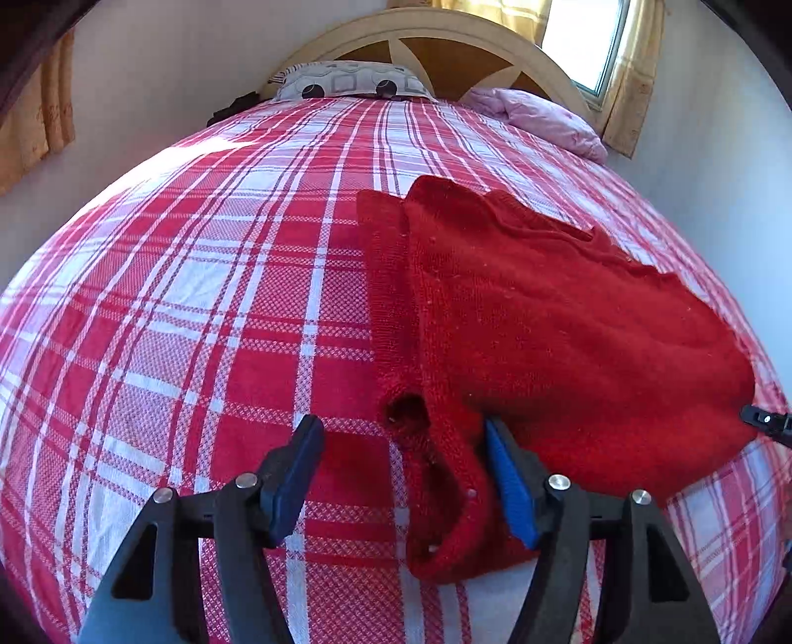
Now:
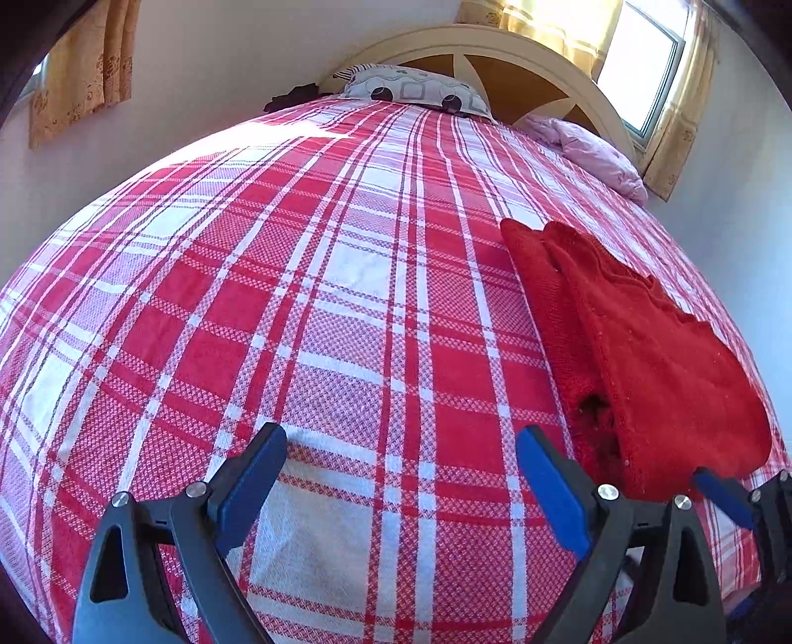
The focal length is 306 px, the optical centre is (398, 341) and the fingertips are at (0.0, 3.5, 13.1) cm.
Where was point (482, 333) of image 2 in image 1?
[302, 328]
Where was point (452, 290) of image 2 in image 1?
[284, 285]
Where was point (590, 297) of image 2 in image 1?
[439, 258]
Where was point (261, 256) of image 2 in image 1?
[124, 288]
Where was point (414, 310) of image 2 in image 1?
[233, 316]
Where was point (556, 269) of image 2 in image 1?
[404, 234]
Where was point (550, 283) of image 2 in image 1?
[387, 253]
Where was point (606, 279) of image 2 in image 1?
[506, 235]
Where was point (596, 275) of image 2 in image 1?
[484, 232]
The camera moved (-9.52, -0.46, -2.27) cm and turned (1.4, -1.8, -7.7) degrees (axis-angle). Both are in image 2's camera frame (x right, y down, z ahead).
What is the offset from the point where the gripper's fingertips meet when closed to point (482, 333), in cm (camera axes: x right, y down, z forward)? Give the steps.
Same point in image 1: (302, 328)
Lens distortion: small
Corrected for the turn = (302, 328) rotated by (-1.4, 1.8, 7.7) degrees = (315, 324)
Parallax in x = 315 − 482 = -167 px
Pixels from centre = 315 − 398 = -83 px
Depth = (focal length × move right − pixels from centre × move ahead) / parallax = (306 × (-9.52) − (-83) × (-2.27)) / (-167) = (-2913.12 − 188.41) / (-167) = -3101.53 / (-167) = 18.6 cm
Right of the camera = (x − centre x) × depth / focal length = (482 − 398) × 18.6 / 306 = 5.1 cm
Down from the camera = (y − centre y) × depth / focal length = (333 − 341) × 18.6 / 306 = -0.5 cm
From the fingertips = (right, down, depth) − fingertips = (5.1, -0.5, 18.6) − (0.0, 3.5, 13.1) = (5.1, -4.0, 5.5) cm
Between the fingers? no
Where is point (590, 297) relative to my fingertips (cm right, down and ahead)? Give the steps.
Same point in image 1: (439, 258)
Lens distortion: too large to triangulate
Estimated depth ≈ 16.7 cm
Right of the camera ≈ 12.3 cm
Down from the camera ≈ -2.8 cm
From the fingertips = (right, down, depth) − fingertips = (12.3, -2.8, 16.7) − (0.0, 3.5, 13.1) = (12.3, -6.3, 3.6) cm
Between the fingers? no
